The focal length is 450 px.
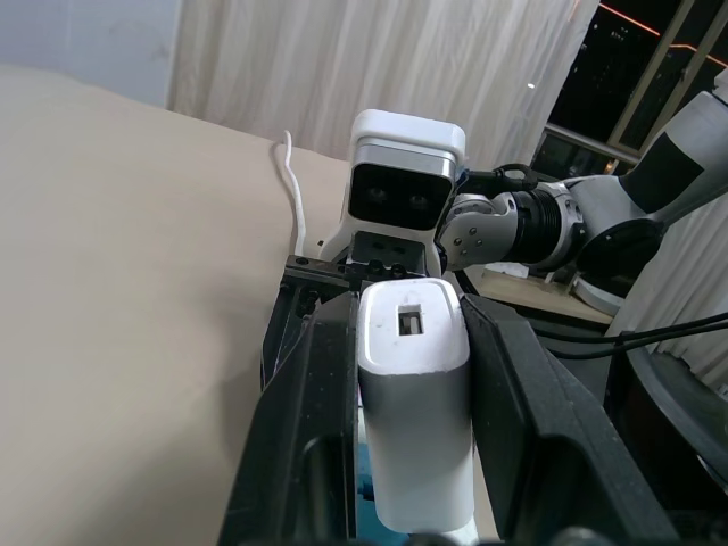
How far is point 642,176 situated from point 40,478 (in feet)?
1.245

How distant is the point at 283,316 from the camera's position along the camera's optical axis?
19.2 cm

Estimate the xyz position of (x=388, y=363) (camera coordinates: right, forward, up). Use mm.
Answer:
(4, 83, -16)

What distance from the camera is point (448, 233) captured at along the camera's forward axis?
29.0 cm

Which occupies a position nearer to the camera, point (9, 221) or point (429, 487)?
point (429, 487)

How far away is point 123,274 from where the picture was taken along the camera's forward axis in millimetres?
244

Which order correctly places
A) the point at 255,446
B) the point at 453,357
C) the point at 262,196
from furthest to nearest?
the point at 262,196
the point at 453,357
the point at 255,446

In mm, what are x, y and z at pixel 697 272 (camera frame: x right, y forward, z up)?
(1238, 1645, 11)

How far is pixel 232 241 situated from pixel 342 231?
0.131 metres

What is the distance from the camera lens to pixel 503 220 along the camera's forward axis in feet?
0.976

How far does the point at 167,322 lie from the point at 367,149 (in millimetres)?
130

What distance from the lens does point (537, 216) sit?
12.08 inches

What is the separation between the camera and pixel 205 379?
196mm

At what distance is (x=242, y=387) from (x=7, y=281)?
0.407ft

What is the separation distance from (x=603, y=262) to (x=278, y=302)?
0.248 meters

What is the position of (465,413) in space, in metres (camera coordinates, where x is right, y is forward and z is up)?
(0.020, 0.087, -0.027)

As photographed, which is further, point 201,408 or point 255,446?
point 201,408

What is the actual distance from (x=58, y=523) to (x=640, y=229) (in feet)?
1.164

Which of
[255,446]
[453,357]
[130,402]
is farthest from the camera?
[130,402]

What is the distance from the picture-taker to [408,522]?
9.9 cm

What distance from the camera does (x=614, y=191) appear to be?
331mm

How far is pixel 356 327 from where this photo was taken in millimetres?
83
